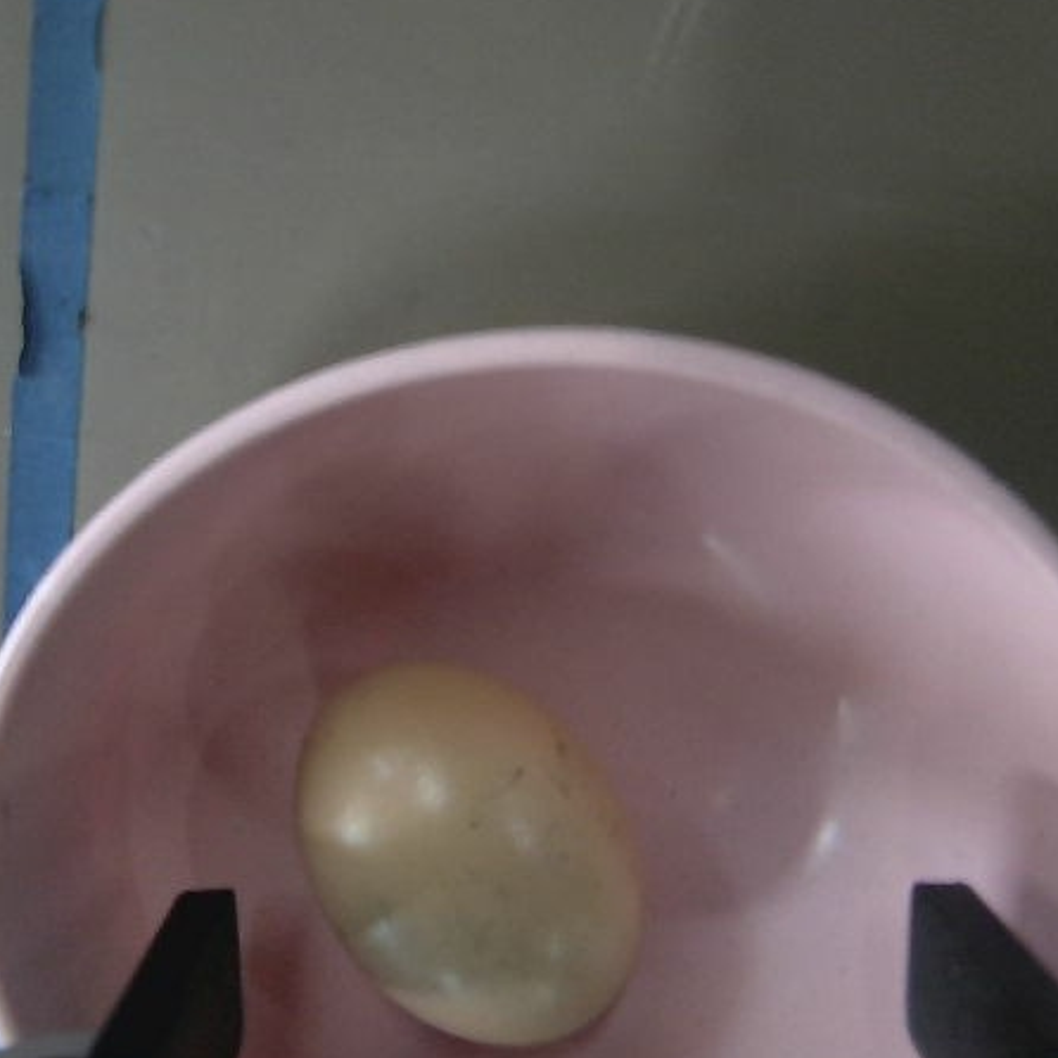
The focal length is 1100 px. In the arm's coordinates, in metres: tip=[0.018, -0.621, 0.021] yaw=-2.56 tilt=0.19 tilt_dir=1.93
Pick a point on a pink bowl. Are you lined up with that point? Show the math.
Pink bowl: pixel (845, 682)
Spot straight below the gripper: (565, 912)
Error right in the image: about 0.039 m
Error up in the image: about 0.034 m
Image right, in the arm's axes = (cos(yaw), sin(yaw)) = (cos(-2.56), sin(-2.56)) = (-0.836, -0.549)
Image up, in the arm's axes = (-sin(yaw), cos(yaw)) = (0.549, -0.836)
Move = error right * image right + error up * image up = 0.039 * (-0.836, -0.549) + 0.034 * (0.549, -0.836) = (-0.014, -0.050) m
Goal = tip + move = (0.018, -0.621) + (-0.014, -0.050) = (0.004, -0.671) m
Distance to move = sqrt((-0.014)^2 + (-0.050)^2) = 0.052 m
Lined up (within 0.02 m)? 0.052 >= 0.02, so no
